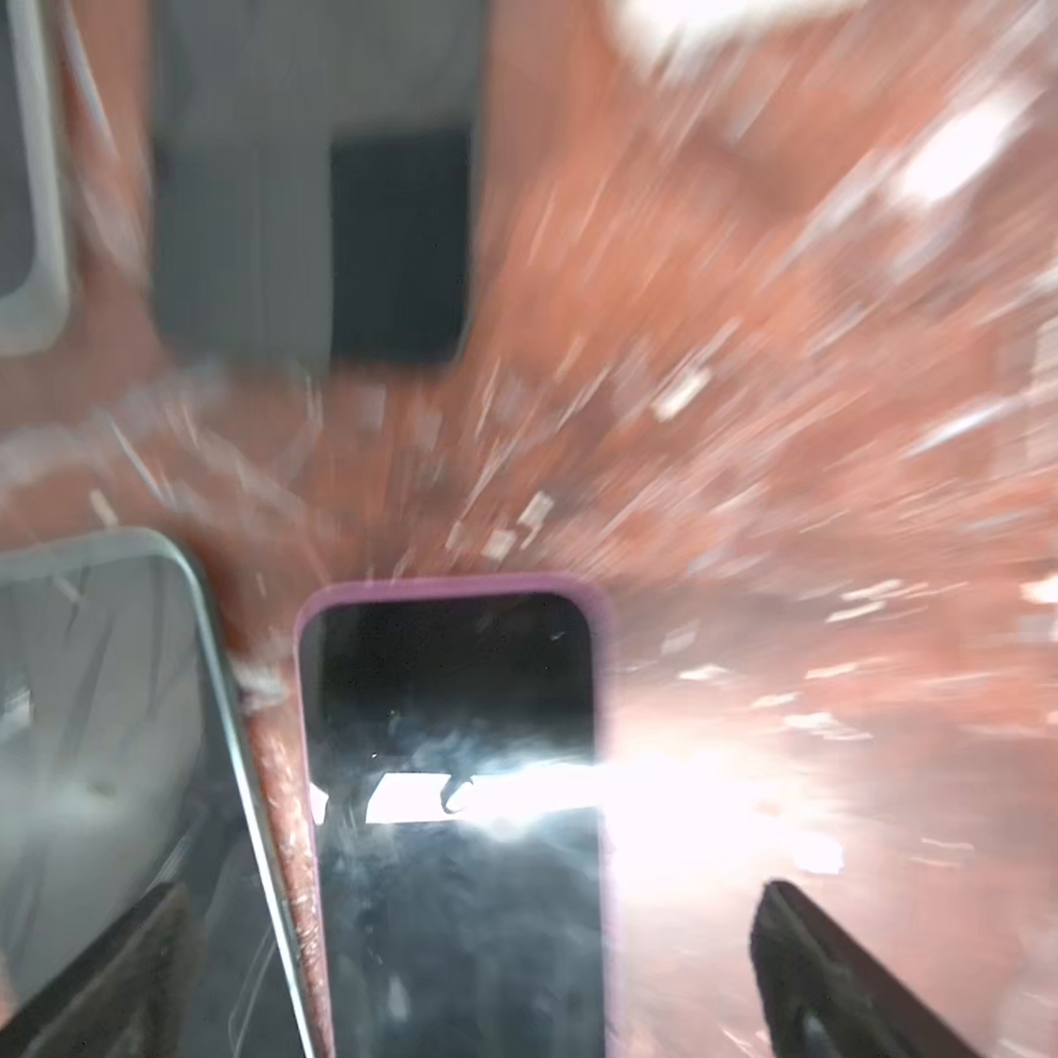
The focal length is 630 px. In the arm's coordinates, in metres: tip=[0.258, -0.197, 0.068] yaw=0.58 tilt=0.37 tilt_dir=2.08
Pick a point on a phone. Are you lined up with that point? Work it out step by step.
Phone: pixel (449, 675)
Going straight down, the gripper lands at: (466, 748)
Offset right in the image ~ -0.004 m
Offset up in the image ~ 0.018 m
Image right, in the arm's axes = (cos(yaw), sin(yaw)) = (cos(0.58), sin(0.58)) = (0.836, 0.548)
Image up, in the arm's axes = (-sin(yaw), cos(yaw)) = (-0.548, 0.836)
Move = offset right * image right + offset up * image up = -0.004 * (0.836, 0.548) + 0.018 * (-0.548, 0.836) = (-0.013, 0.013) m
Goal = tip + move = (0.258, -0.197) + (-0.013, 0.013) = (0.245, -0.184) m
Distance to move = sqrt((-0.013)**2 + 0.013**2) = 0.018 m
Lined up (within 0.02 m)? 0.018 < 0.02, so yes
